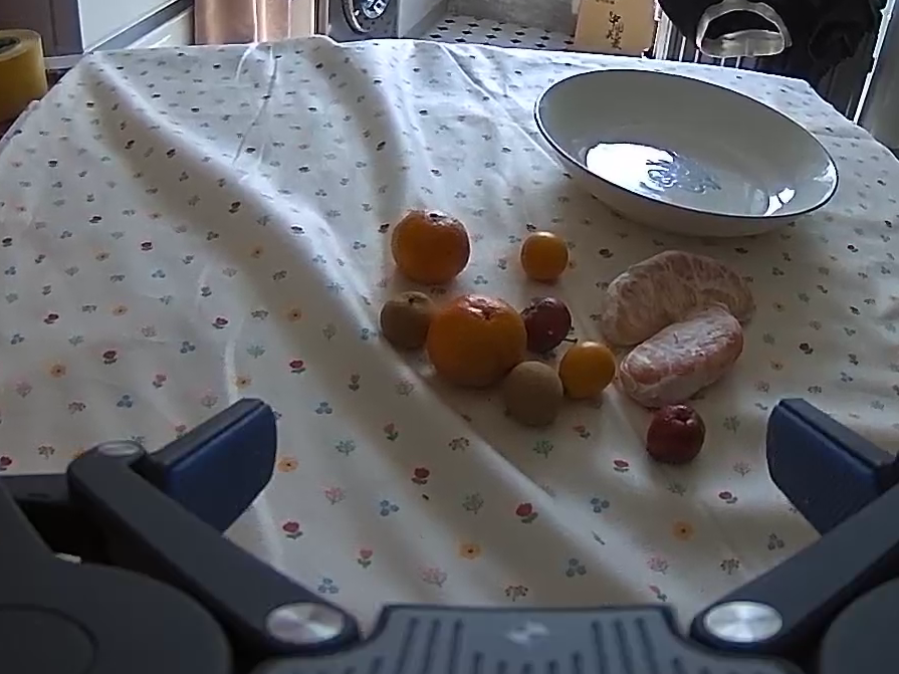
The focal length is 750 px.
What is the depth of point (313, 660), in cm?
5.1
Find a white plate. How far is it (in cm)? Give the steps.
Position in the image: (681, 153)
Endpoints: (536, 106), (824, 202)
Apparent size = sqrt((824 - 536)**2 + (202 - 106)**2) = 304 px
Real size ~ 19.7 cm
Depth = focal length * real size / apparent size = 750 * 19.7 / 304 = 48.6 cm
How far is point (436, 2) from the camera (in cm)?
279.1
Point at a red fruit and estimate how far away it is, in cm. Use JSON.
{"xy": [675, 434], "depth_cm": 29.4}
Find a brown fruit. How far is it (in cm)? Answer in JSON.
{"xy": [546, 320], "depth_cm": 34.1}
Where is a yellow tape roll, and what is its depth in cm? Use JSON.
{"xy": [0, 75], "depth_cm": 45.0}
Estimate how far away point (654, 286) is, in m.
0.374
